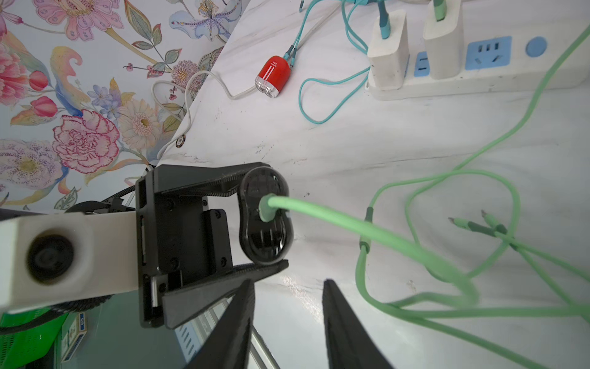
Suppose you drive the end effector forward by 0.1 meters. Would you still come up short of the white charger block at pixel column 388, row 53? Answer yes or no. yes
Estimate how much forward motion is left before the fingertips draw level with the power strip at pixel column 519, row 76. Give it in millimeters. Only counting the approach direction, the power strip at pixel column 519, row 76 is forward of the fingertip plane by 158 millimeters.
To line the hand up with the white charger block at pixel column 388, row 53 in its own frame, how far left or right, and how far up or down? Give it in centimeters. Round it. The in-plane displacement from the gripper axis to the white charger block at pixel column 388, row 53 amounts to 10 centimeters to the right and 10 centimeters up.
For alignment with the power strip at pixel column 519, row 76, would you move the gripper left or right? From the hand's current position, the power strip at pixel column 519, row 76 is to the right.
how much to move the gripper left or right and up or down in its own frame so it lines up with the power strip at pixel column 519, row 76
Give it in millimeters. Aligning the claw with the power strip at pixel column 519, row 76 in the gripper frame takes 222 millimeters to the right and 80 millimeters up.
